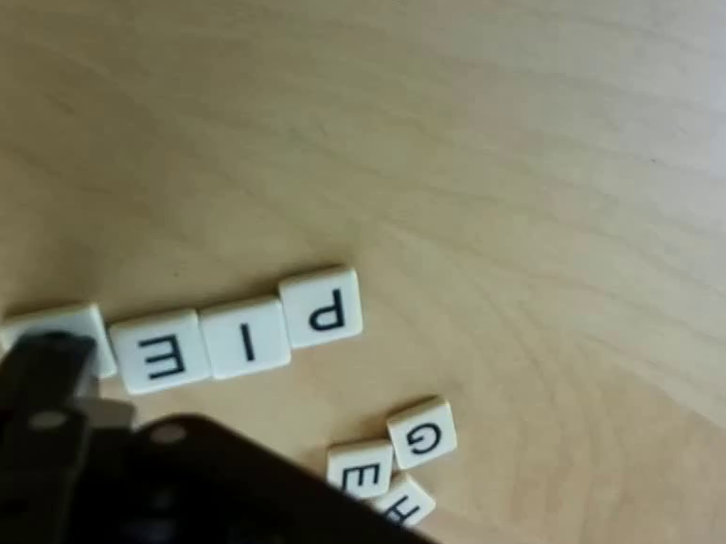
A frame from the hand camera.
**How far is the spot at 702,439 from where the picture was taken? A rough figure will do.**
The depth is 10 cm.

**What is the direct line distance between the spot at 586,531 and the spot at 647,369? A rough figure will do.**
About 10 cm apart.

**What's the z-distance of the spot at 469,366 from the camera? A rough figure will do.**
18 cm, roughly.

**Check: the spot at 99,127 nearer than 33 cm to camera? (yes/no)**
Yes.

**Give me the range from the camera to the spot at 647,369. A rough figure will do.**
Roughly 17 cm from the viewpoint.

**Work out how far the spot at 501,267 is from the camera's viewpoint. A rough figure will do.**
16 cm or so.

**Estimate the camera's range to the spot at 457,320. A rough figure will do.**
It's roughly 17 cm from the lens.

**From this vantage point, how far off is the spot at 586,531? A rough figure will do.**
I'd estimate 8 cm.

